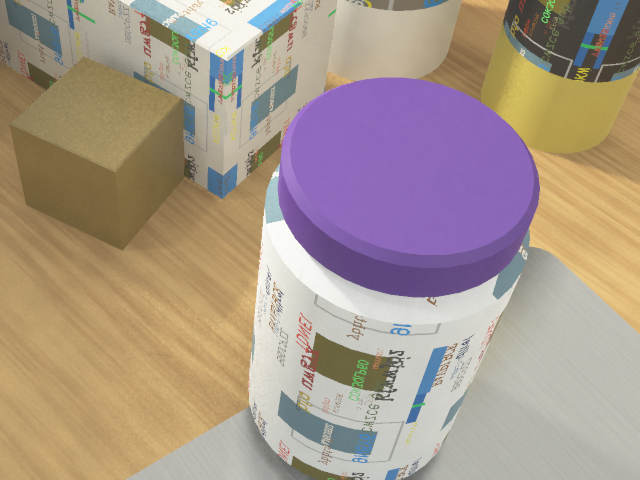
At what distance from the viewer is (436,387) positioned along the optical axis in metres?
0.240

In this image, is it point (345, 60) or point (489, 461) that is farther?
point (345, 60)

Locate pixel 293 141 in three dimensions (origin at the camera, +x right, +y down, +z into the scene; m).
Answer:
(-0.006, -0.023, 0.218)

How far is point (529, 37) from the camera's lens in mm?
363

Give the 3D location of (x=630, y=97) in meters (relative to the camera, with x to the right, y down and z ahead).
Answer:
(0.144, -0.066, 0.424)

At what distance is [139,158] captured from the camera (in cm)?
31.7

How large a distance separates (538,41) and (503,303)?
168mm

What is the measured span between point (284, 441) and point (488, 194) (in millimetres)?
106

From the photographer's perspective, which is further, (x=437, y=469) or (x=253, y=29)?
(x=253, y=29)

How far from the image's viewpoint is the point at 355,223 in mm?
204

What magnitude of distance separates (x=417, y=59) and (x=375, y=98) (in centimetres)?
18.3

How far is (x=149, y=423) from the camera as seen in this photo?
294mm

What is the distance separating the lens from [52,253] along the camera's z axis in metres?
0.332

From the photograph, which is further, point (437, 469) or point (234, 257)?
point (234, 257)

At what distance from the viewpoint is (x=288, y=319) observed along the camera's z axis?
232mm

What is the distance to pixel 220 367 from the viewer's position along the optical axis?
1.016ft
